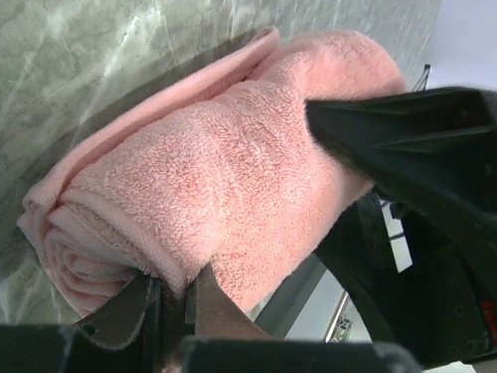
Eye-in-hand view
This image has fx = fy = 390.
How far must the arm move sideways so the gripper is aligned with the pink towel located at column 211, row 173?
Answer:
right: 1.0 centimeters
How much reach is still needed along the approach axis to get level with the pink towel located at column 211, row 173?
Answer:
approximately 1.4 centimeters
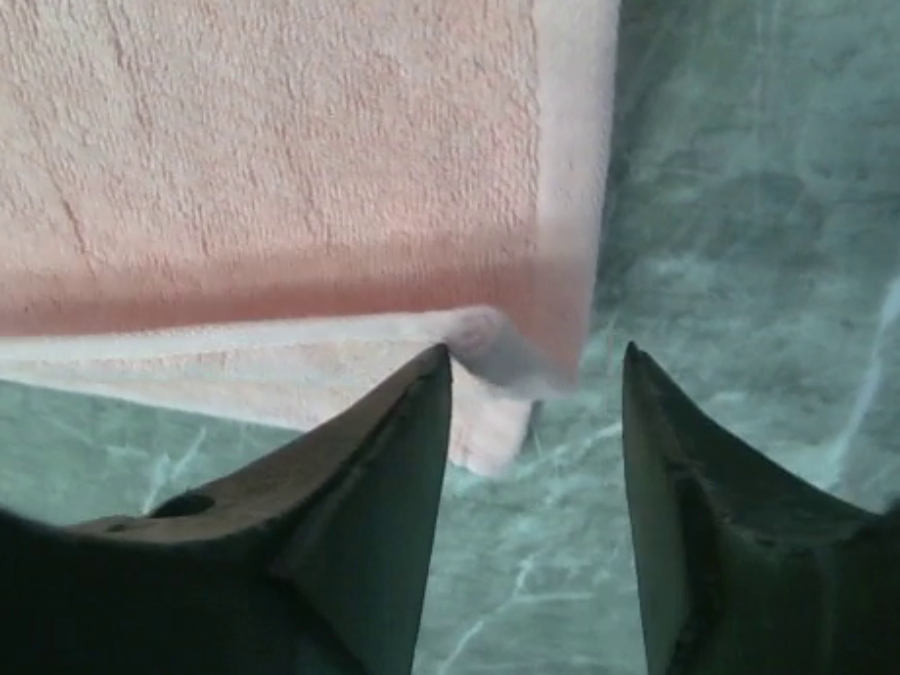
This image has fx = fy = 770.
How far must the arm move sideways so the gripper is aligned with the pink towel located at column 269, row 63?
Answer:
left: 5.2 centimeters
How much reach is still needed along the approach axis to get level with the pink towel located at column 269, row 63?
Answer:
approximately 4.5 centimeters
